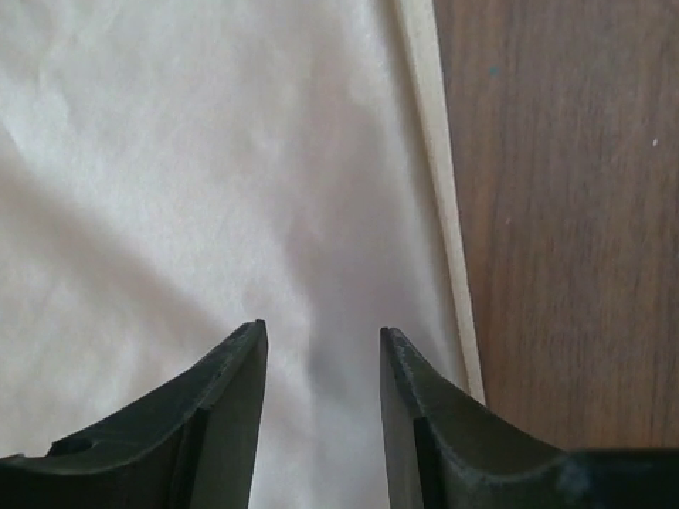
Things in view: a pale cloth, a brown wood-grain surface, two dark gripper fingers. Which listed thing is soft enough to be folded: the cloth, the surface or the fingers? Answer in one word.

Cloth

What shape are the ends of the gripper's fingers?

They taper to narrow, blunt tips.

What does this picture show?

A close view of a pale cloth lying on a brown wood-grain surface, with two dark gripper fingers reaching in from the bottom.

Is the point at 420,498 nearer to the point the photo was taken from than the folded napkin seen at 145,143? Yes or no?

Yes

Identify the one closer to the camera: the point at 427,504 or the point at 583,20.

The point at 427,504

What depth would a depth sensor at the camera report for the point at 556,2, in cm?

Approx. 16.3 cm

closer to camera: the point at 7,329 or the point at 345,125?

The point at 345,125

